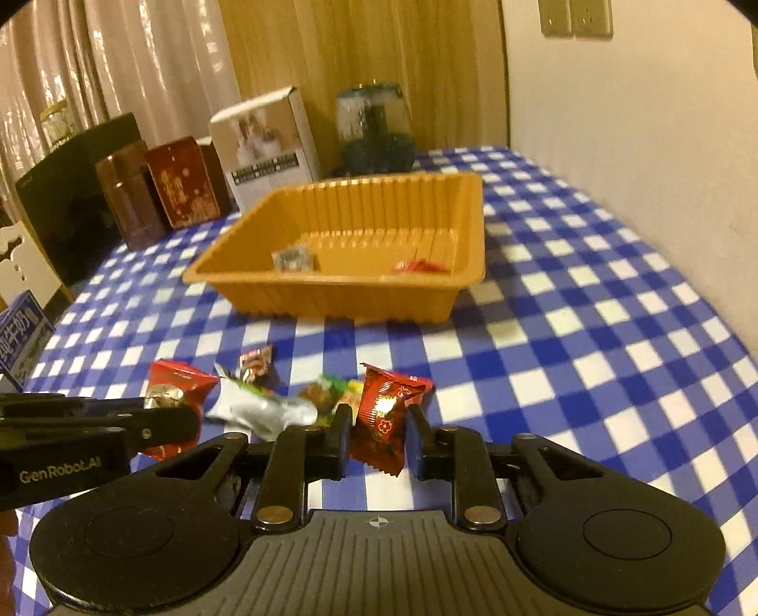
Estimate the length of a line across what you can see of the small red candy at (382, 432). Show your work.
Physical span ≈ 4.1 cm
Opposite edges: (374, 468), (397, 373)
Span in pixels = √((397 - 374)² + (468 - 373)²) = 98 px
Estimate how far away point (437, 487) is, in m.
0.197
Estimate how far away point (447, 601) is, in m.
0.038
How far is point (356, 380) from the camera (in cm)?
26.5
